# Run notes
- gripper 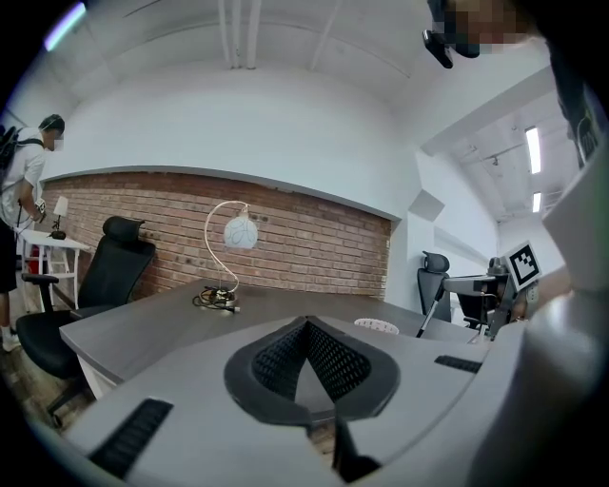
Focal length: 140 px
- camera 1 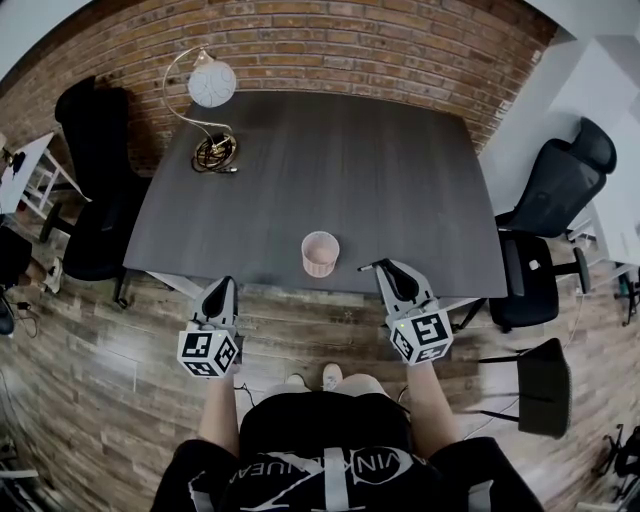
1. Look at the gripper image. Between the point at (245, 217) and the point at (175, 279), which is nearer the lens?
point at (245, 217)
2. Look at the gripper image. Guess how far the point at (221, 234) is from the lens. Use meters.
0.857
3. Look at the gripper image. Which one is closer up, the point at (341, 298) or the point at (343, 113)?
point at (341, 298)
